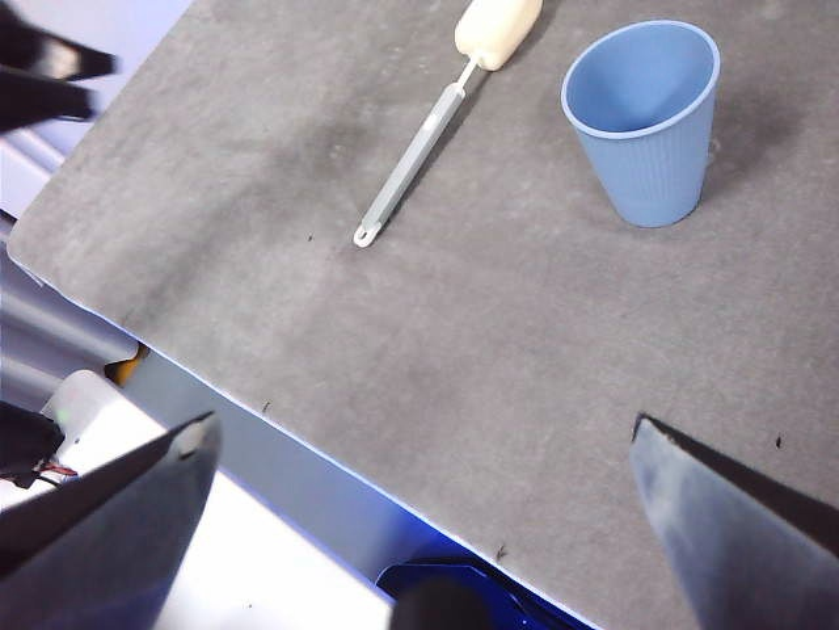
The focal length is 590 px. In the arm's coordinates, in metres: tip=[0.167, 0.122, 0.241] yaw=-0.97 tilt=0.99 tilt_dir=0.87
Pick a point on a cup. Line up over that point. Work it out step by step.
Cup: at (636, 95)
Where the gripper would land: (585, 583)
Gap right in the image ≈ 0.075 m
Gap up in the image ≈ 0.248 m
Image right, in the arm's axes = (cos(yaw), sin(yaw)) = (cos(-0.97), sin(-0.97)) = (0.565, -0.825)
Image up, in the arm's axes = (-sin(yaw), cos(yaw)) = (0.825, 0.565)
Move = gap right · image right + gap up · image up = 0.075 · (0.565, -0.825) + 0.248 · (0.825, 0.565) = (0.247, 0.078) m
Goal = tip + move = (0.167, 0.122) + (0.247, 0.078) = (0.414, 0.200) m
Length of the move = √(0.247² + 0.078²) = 0.259 m
Lined up before moving (within 0.02 m)? 0.259 ≥ 0.02, so no
